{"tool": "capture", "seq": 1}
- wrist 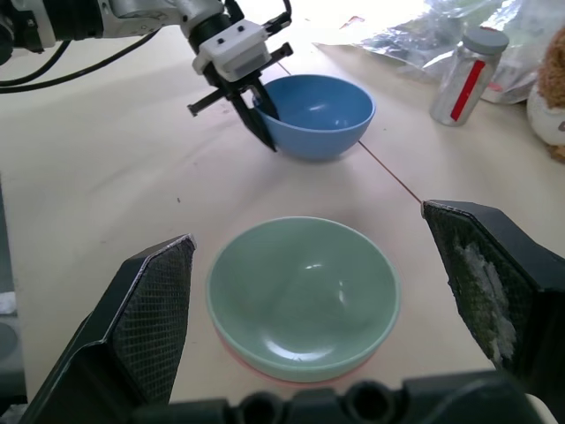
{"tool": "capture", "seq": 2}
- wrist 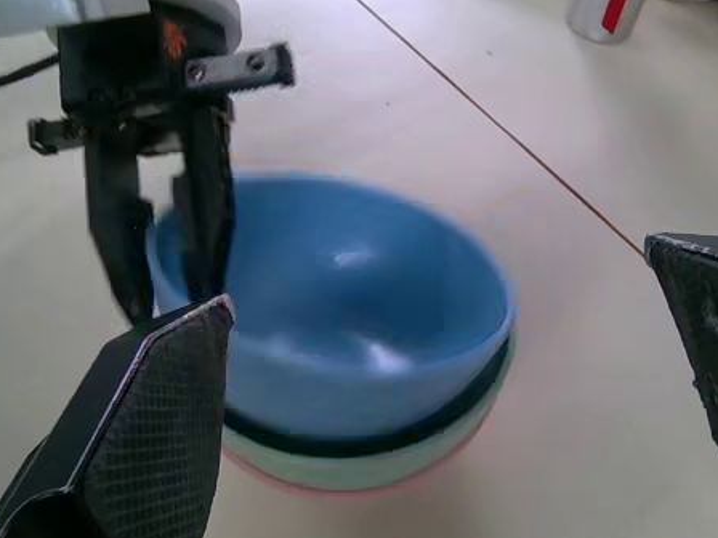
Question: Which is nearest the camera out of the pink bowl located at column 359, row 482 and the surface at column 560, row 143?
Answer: The pink bowl located at column 359, row 482.

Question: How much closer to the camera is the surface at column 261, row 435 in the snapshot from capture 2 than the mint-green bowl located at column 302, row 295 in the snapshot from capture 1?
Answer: 8 cm.

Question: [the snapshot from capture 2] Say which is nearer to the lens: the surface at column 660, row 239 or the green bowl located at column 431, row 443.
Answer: The surface at column 660, row 239.

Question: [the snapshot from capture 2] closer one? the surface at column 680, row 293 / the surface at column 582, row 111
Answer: The surface at column 680, row 293.

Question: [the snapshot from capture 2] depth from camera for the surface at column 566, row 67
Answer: Around 45 cm.

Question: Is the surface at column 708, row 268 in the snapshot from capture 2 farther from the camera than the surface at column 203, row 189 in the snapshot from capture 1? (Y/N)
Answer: N.

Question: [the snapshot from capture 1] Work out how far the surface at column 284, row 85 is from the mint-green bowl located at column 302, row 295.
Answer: Around 27 cm.

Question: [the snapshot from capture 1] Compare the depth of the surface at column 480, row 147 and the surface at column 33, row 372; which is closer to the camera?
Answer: The surface at column 33, row 372.

